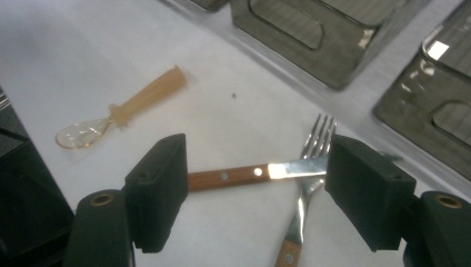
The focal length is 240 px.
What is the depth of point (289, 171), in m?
0.197
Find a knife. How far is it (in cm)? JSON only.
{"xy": [311, 167], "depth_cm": 19.9}
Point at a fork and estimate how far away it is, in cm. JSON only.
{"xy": [316, 148], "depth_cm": 20.8}
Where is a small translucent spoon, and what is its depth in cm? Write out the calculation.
Pixel: (82, 134)
Opposite edges: (60, 146), (185, 76)
Size in pixels = sqrt((185 - 60)^2 + (146 - 76)^2) = 143 px
Actual size ≈ 13.6 cm
Distance from the camera = focal length * actual size / size in pixels = 240 * 13.6 / 143 = 22.8 cm
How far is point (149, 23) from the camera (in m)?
0.293
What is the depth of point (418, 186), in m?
0.188
